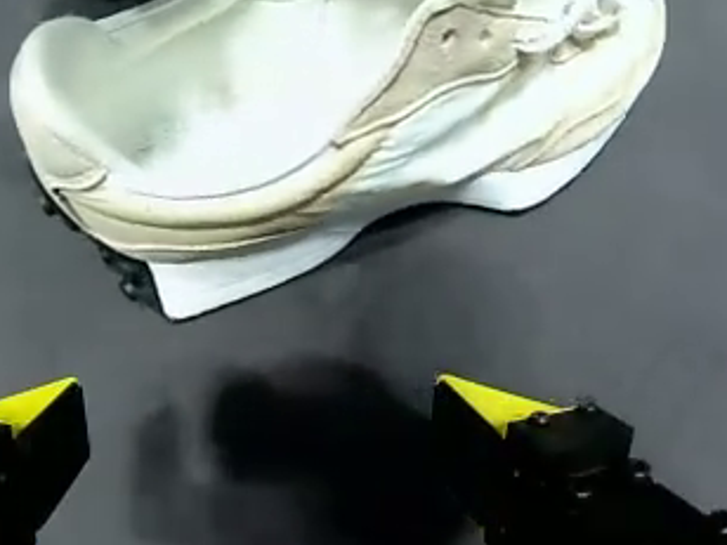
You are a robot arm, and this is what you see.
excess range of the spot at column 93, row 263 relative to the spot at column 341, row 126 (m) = 0.086
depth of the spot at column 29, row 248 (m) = 0.205
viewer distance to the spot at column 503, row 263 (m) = 0.208
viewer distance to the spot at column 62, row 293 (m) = 0.200
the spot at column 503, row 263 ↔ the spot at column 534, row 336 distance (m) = 0.034
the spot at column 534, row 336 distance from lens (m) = 0.201
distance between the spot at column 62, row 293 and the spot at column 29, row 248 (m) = 0.033
